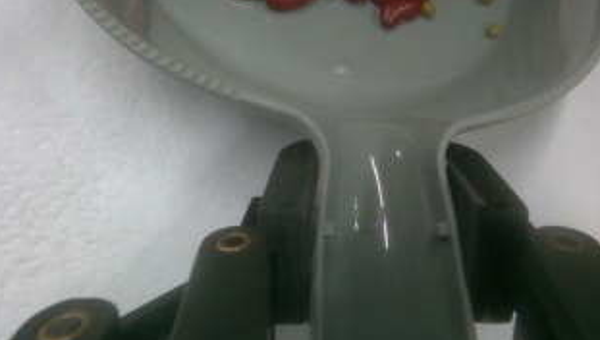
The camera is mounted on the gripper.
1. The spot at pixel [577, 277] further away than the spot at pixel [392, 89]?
nope
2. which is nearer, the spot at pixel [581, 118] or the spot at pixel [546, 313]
the spot at pixel [546, 313]
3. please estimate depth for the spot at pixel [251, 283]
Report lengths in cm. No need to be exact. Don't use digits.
six centimetres
